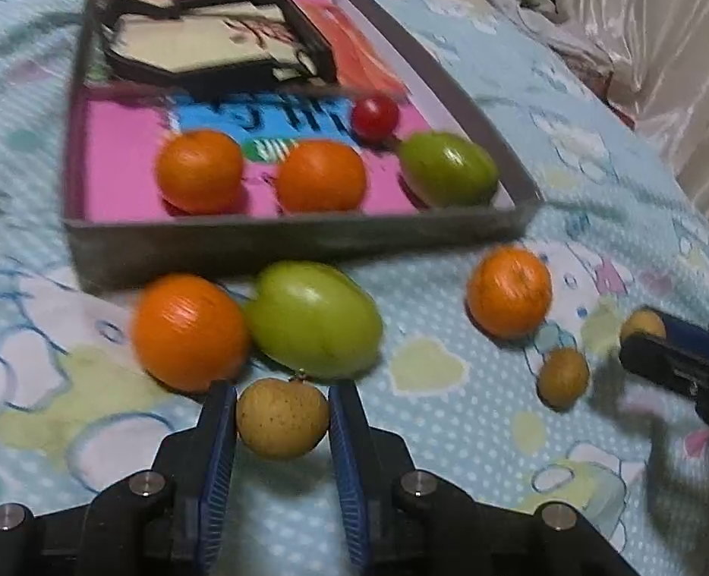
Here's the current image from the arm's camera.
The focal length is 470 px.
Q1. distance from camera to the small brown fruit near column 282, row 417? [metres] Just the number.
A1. 0.110

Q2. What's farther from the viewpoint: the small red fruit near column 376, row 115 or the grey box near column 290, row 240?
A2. small red fruit

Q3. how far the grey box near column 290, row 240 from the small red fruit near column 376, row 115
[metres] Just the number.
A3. 0.110

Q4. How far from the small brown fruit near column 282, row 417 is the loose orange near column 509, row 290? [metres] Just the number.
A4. 0.121

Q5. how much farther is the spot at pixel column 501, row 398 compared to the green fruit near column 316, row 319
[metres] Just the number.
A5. 0.033

